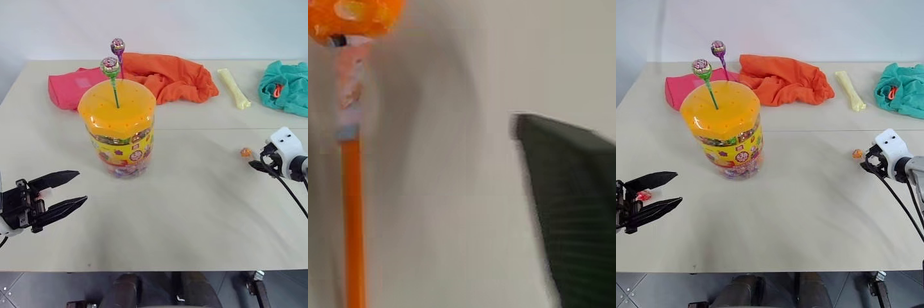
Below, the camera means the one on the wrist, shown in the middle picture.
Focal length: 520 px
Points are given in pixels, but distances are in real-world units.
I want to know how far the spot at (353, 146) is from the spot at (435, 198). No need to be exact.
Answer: approximately 2 centimetres
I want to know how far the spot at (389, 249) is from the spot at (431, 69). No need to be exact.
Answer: approximately 4 centimetres
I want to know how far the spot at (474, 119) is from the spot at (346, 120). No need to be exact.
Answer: approximately 3 centimetres
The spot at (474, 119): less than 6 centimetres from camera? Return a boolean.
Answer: false
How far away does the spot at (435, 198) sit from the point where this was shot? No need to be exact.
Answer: approximately 11 centimetres
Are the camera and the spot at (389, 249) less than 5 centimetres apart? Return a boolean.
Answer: false
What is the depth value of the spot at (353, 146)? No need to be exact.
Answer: approximately 10 centimetres
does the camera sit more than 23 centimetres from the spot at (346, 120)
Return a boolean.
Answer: false
